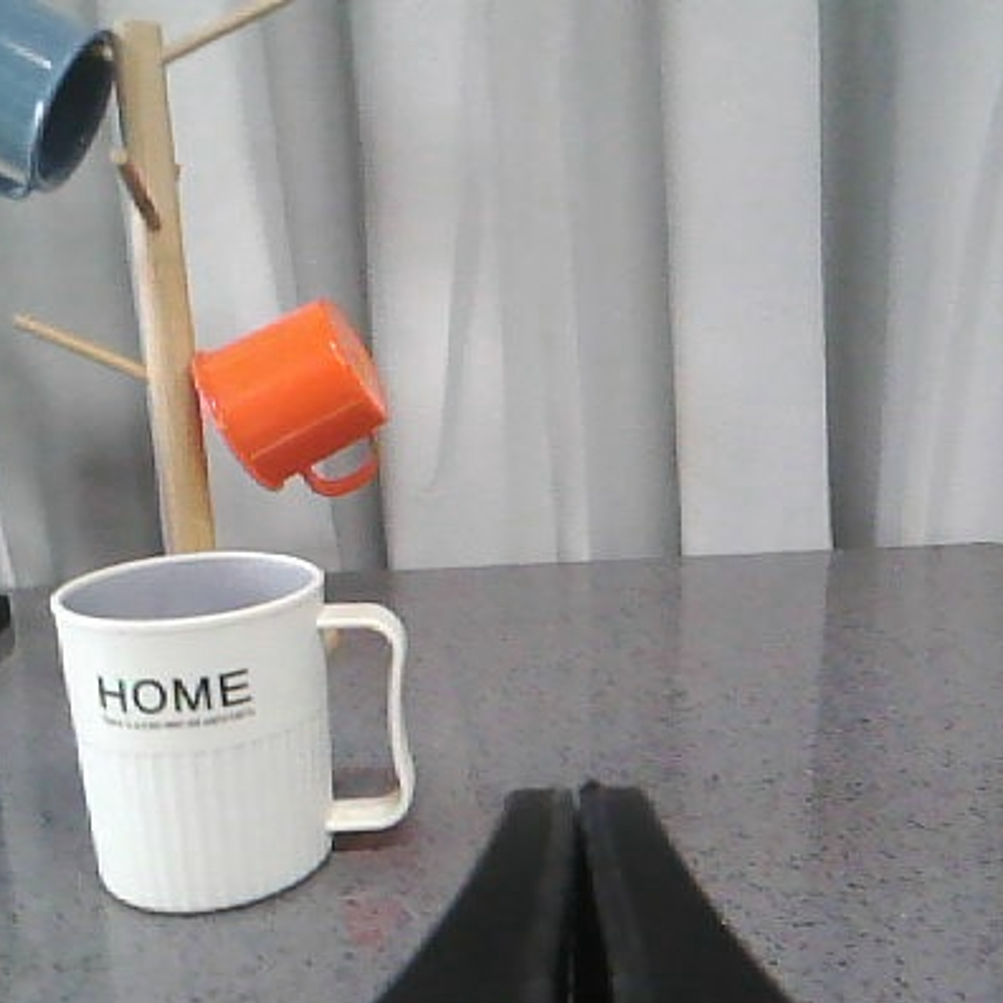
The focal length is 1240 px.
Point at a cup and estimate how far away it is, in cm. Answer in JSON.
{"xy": [193, 659], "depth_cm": 36.9}
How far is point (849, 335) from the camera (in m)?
0.76
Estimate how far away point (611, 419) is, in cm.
75.4
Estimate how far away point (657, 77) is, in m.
0.69
